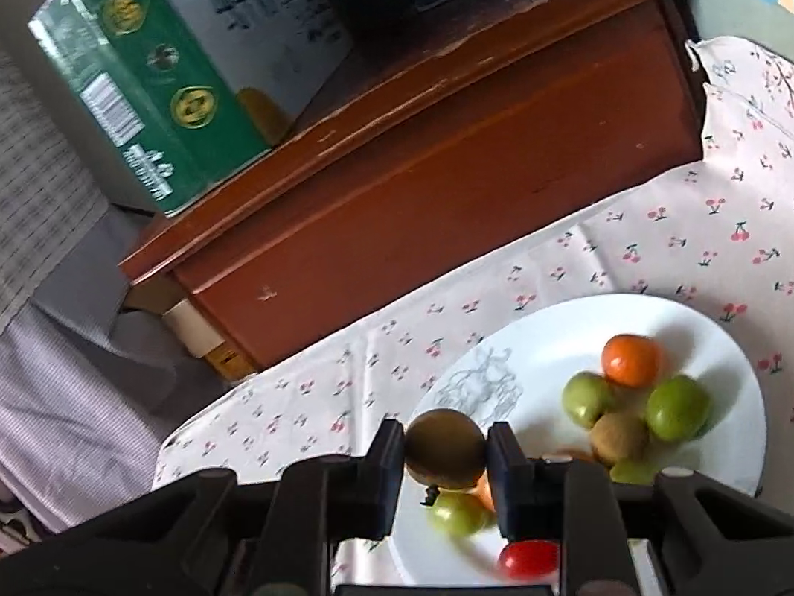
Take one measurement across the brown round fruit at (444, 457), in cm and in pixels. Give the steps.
True size ~ 2.1 cm
Endpoints: (444, 409), (444, 488)
Apparent size = 488 - 409 = 79 px
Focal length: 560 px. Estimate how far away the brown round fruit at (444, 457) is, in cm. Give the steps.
Depth = focal length * true size / apparent size = 560 * 2.1 / 79 = 14.9 cm
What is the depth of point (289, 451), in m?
0.405
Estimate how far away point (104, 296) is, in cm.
59.5
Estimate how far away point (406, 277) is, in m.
0.450
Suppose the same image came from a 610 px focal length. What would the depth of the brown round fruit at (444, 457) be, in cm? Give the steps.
Depth = focal length * true size / apparent size = 610 * 2.1 / 79 = 16.2 cm
